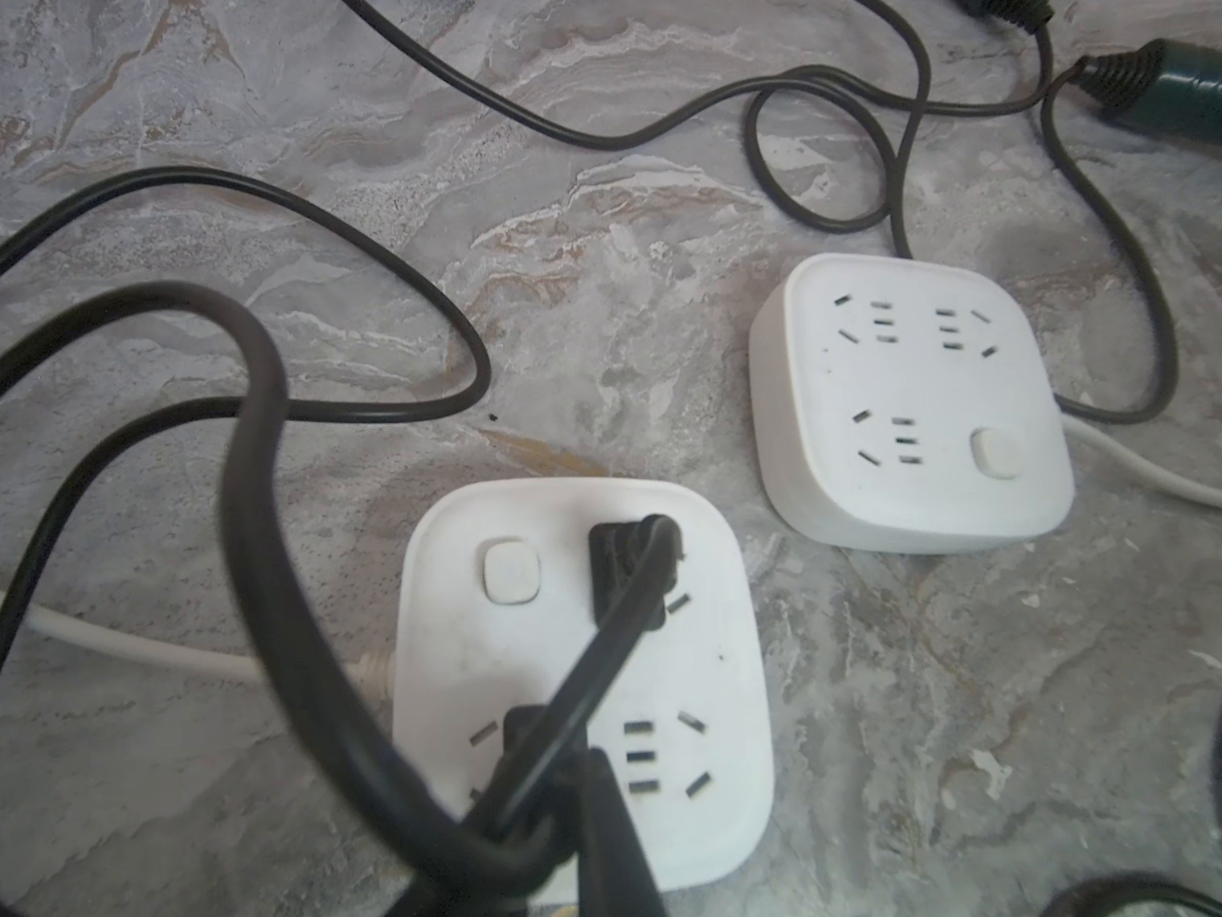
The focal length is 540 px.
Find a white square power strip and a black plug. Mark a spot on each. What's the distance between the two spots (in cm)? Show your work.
White square power strip: pixel (906, 412), depth: about 17.3 cm
Black plug: pixel (617, 540), depth: about 13.5 cm
Gap across the image: about 10.3 cm
Depth gap = 17.3 - 13.5 = 3.8 cm
Straight-line distance = sqrt(gap across the image^2 + depth gap^2) = sqrt(10.3^2 + 3.8^2) = 11.0 cm
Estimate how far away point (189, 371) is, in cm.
18.0
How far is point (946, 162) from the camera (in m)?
0.257
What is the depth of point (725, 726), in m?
0.137
